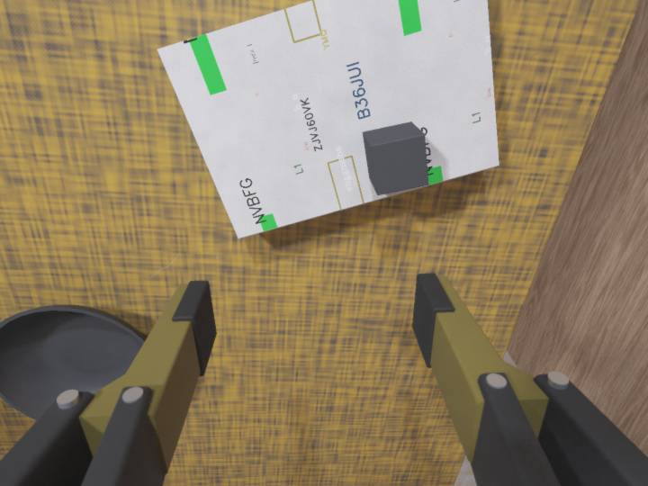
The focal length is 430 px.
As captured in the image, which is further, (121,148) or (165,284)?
(165,284)

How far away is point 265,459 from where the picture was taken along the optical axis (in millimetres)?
432

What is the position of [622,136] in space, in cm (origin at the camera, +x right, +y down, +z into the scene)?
(48.1, -17.2, 68.8)

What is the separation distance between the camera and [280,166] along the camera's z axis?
10.01 inches

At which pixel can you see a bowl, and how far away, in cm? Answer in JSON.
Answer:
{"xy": [62, 354], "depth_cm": 34.3}

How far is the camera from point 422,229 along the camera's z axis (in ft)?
1.040

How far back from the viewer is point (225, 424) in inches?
15.86

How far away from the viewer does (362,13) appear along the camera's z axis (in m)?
0.218

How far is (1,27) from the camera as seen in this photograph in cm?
23.6

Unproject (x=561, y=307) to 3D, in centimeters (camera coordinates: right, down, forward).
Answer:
(45.4, 12.3, 81.8)

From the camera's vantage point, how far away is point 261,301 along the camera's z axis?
337mm

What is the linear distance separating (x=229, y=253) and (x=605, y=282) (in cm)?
67.1

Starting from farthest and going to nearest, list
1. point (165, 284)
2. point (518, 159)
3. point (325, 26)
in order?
point (165, 284), point (518, 159), point (325, 26)

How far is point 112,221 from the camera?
0.296 metres

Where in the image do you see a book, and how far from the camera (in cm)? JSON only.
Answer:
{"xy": [328, 89], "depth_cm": 23.5}

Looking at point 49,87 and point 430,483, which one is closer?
point 49,87

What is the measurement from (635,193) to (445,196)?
530mm

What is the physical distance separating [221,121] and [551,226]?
0.823 ft

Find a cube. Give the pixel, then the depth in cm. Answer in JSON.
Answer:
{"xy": [396, 157], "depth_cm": 22.7}

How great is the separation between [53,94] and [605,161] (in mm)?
792
